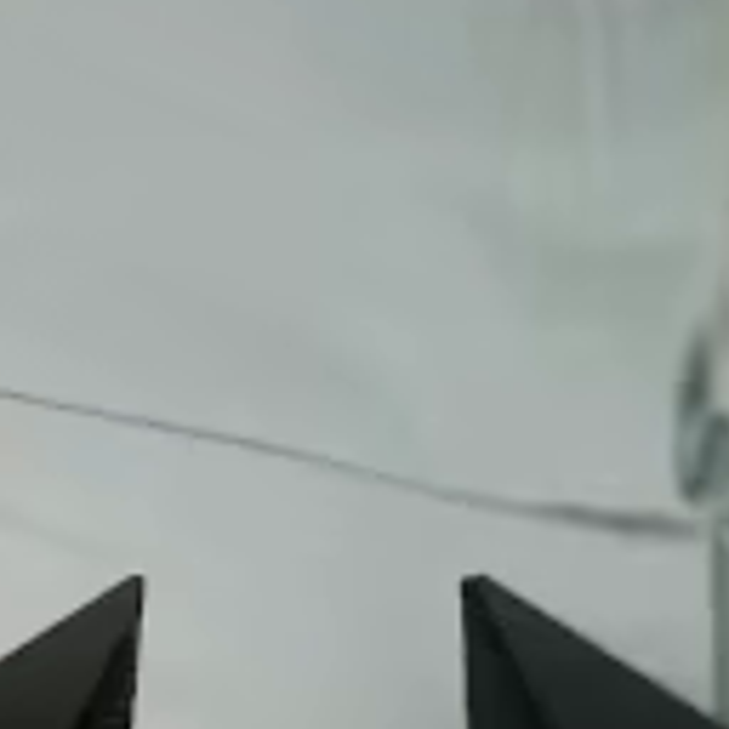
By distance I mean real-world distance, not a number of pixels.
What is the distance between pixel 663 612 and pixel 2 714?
0.15 m

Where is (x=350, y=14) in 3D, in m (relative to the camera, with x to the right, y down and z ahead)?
(-0.002, -0.060, 0.224)

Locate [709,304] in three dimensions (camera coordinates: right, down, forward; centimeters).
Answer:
(5.6, -1.0, 21.6)

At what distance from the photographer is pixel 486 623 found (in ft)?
0.58

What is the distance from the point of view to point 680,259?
0.21 metres

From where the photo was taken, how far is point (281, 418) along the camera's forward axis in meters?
0.28

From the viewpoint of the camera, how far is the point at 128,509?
32.7 centimetres

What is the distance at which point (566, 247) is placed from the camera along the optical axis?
22.4 cm

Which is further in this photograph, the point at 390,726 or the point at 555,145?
the point at 390,726

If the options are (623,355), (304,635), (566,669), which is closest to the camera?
(566,669)

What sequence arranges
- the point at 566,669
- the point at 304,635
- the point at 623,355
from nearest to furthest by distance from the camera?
the point at 566,669
the point at 623,355
the point at 304,635

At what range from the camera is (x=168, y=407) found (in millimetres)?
298

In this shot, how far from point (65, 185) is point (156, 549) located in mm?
99

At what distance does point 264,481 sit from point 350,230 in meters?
0.07

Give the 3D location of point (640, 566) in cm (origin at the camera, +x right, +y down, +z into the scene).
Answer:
(5.2, 3.8, 25.1)

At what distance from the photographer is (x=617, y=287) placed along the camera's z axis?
0.22m

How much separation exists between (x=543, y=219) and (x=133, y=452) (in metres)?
0.13

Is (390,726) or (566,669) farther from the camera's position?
(390,726)

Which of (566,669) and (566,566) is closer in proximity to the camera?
(566,669)

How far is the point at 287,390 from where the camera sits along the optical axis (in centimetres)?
27.5

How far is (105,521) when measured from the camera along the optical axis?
1.095 feet

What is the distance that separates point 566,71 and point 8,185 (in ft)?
0.45

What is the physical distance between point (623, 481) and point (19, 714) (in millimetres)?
135
